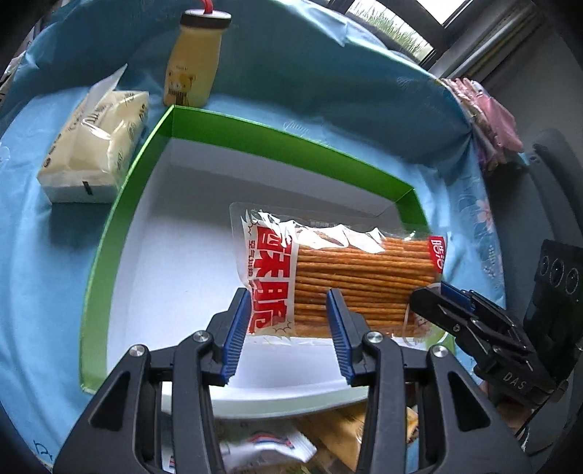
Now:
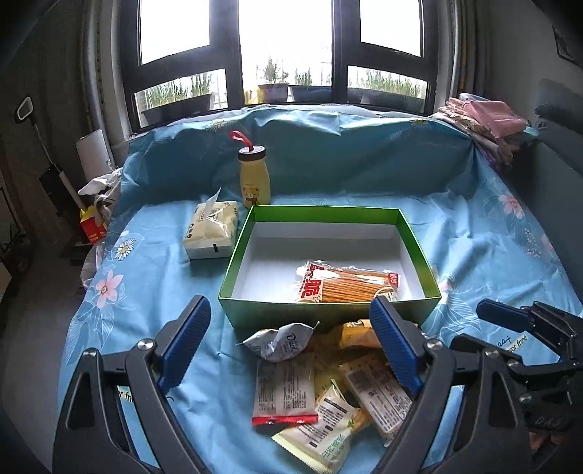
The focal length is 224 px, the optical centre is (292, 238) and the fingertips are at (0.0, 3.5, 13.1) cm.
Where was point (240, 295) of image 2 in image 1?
[125, 301]
